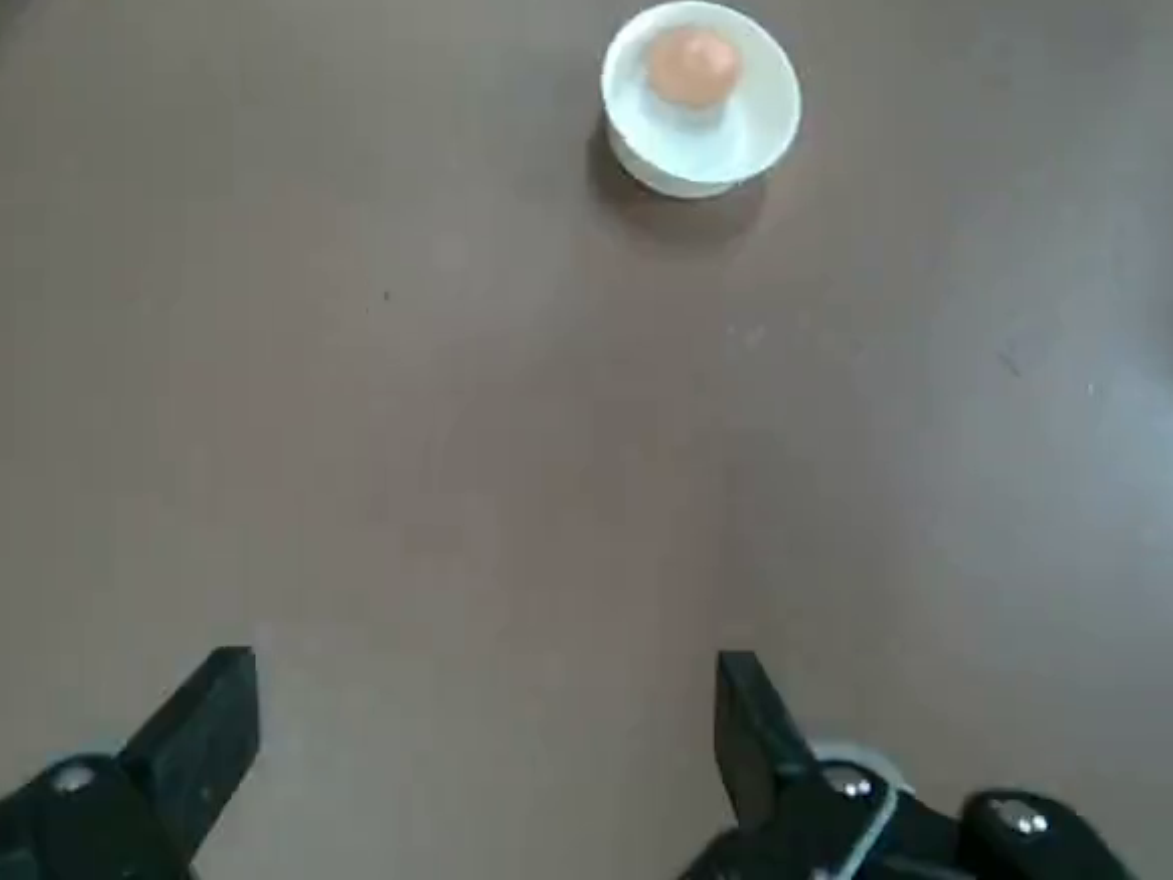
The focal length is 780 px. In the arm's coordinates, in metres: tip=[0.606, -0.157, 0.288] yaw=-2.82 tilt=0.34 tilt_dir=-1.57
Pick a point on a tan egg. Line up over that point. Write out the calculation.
Tan egg: pixel (693, 63)
Spot straight below the gripper: (470, 597)
Gap right in the picture ~ 0.131 m
Gap up in the picture ~ 0.316 m
Picture right, in the arm's axes = (cos(yaw), sin(yaw)) = (cos(-2.82), sin(-2.82)) = (-0.949, -0.316)
Picture up, in the arm's axes = (-sin(yaw), cos(yaw)) = (0.316, -0.949)
Move = gap right * picture right + gap up * picture up = 0.131 * (-0.949, -0.316) + 0.316 * (0.316, -0.949) = (-0.024, -0.341) m
Goal = tip + move = (0.606, -0.157) + (-0.024, -0.341) = (0.582, -0.498) m
Length of the move = sqrt((-0.024)**2 + (-0.341)**2) = 0.342 m
Lined up before moving (within 0.02 m)? 0.342 >= 0.02, so no
